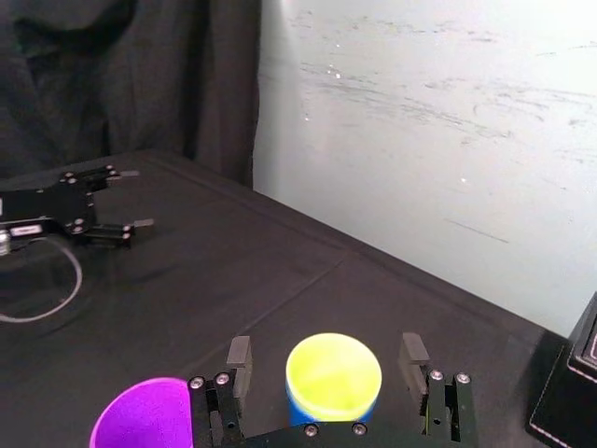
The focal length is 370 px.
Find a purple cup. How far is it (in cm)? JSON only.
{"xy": [140, 416], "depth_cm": 24.8}
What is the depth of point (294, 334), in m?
0.394
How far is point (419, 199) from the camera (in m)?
0.759
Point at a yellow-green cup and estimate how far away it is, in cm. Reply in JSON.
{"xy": [334, 372], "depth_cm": 26.4}
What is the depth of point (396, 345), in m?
0.388
